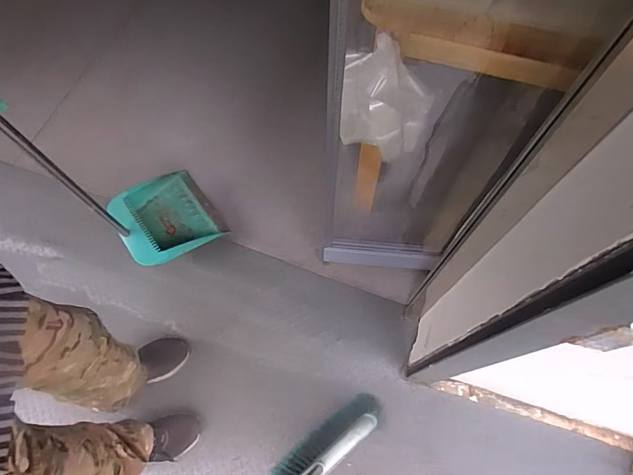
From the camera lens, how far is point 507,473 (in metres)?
1.078

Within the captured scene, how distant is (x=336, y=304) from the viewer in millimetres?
1217

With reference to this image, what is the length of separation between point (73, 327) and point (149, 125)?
1408mm

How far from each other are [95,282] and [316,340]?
0.729m

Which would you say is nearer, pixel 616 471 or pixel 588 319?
pixel 588 319

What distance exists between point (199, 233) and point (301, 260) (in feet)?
1.085

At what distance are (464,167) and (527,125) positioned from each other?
0.467m

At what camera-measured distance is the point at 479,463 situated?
108.9cm

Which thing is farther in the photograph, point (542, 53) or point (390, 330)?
point (390, 330)

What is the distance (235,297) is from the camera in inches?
48.62

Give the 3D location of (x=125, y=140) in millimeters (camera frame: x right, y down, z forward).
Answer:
(-909, -461, 1882)

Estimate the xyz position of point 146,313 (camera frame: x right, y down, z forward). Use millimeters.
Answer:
(-526, 236, 1239)

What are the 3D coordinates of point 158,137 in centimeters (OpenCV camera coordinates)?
(-73.1, -46.0, 182.8)

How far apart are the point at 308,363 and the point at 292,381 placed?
0.067 metres

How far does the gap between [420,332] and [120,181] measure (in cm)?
147.4

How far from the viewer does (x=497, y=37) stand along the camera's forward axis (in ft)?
2.124

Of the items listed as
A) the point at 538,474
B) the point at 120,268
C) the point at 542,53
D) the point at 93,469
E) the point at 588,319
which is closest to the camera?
the point at 588,319

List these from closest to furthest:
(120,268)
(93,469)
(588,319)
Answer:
(588,319) < (93,469) < (120,268)

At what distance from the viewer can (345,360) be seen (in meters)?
1.173

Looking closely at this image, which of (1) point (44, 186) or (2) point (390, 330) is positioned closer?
(2) point (390, 330)

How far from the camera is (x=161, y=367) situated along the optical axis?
3.779 ft

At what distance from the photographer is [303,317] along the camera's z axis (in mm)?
1209

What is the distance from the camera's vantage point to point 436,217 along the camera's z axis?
1191 millimetres
